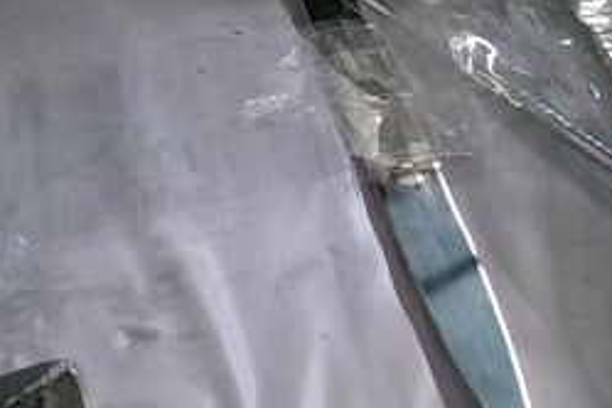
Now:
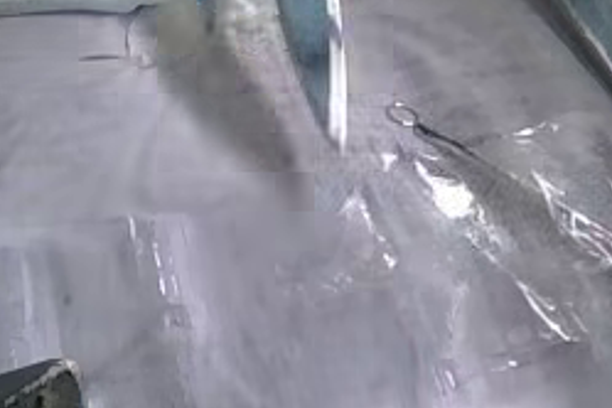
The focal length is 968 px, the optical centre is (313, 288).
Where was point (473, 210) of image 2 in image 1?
[388, 57]
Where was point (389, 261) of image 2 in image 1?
[317, 99]
